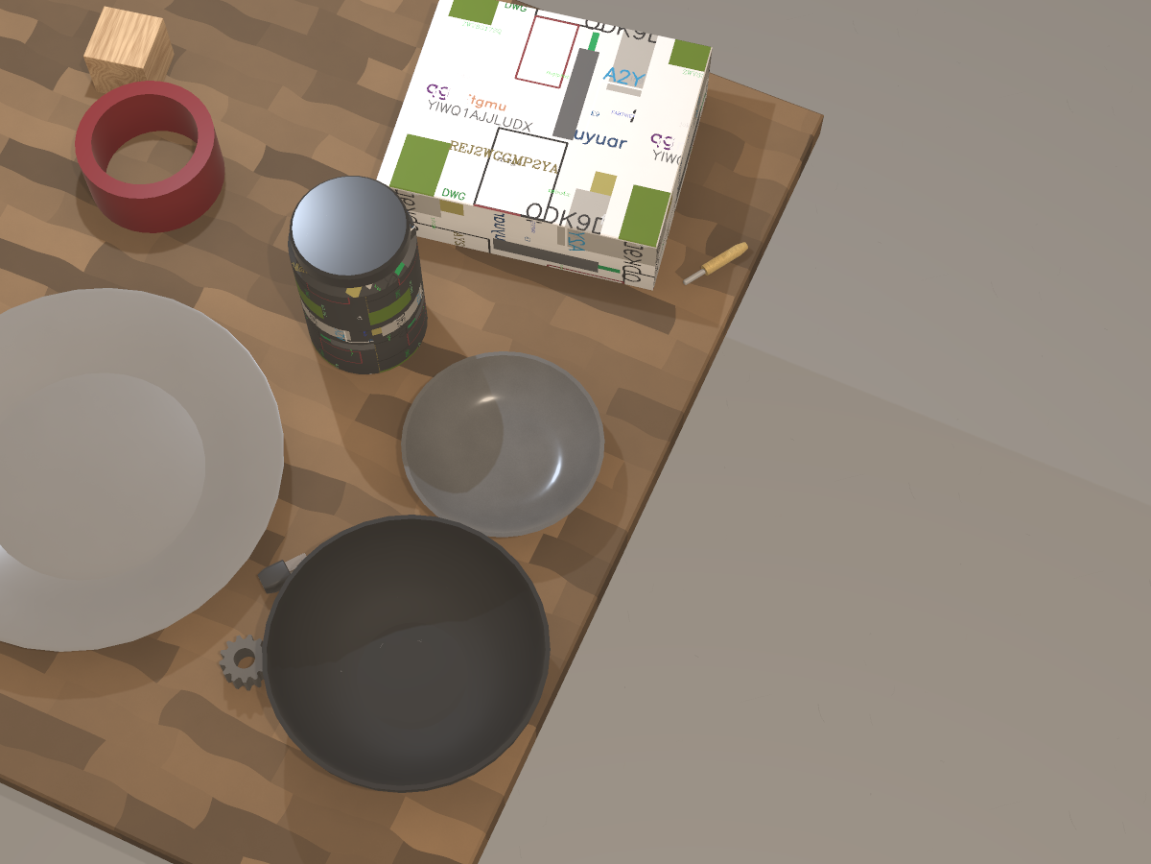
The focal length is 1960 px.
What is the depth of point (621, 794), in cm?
208.2
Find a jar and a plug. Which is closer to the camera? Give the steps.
Jar: at (358, 274), depth ≈ 124.8 cm
Plug: at (718, 261), depth ≈ 140.3 cm
Depths: 124.8 < 140.3
Closer to the camera: jar
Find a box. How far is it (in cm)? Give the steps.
Position in the image: (548, 137)
Endpoints: (403, 104), (685, 169)
Apparent size = √((685 − 403)² + (169 − 104)²) = 289 px
Real size ≈ 20.6 cm
Depth = focal length × real size / apparent size = 1960 × 20.6 / 289 = 139.7 cm
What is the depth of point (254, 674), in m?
1.263
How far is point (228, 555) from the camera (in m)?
1.295
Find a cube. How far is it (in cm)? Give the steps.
Position in the image: (128, 49)
Endpoints: (87, 46), (170, 63)
Apparent size = √((170 − 87)² + (63 − 46)²) = 85 px
Real size ≈ 6.3 cm
Depth = focal length × real size / apparent size = 1960 × 6.3 / 85 = 145.3 cm
